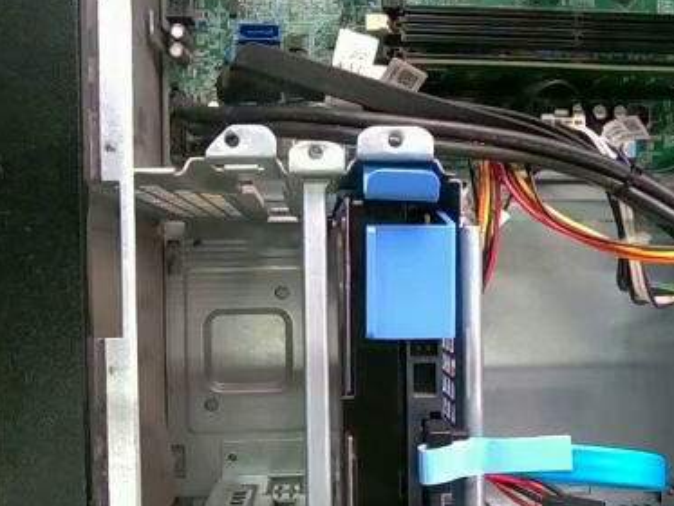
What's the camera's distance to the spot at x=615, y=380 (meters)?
0.323

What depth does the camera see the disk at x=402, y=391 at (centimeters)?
16.7

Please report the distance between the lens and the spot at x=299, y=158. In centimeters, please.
16.1

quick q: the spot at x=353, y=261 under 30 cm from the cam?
Yes.

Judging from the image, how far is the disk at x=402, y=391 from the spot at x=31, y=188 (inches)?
3.5

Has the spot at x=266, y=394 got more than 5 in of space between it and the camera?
Yes.

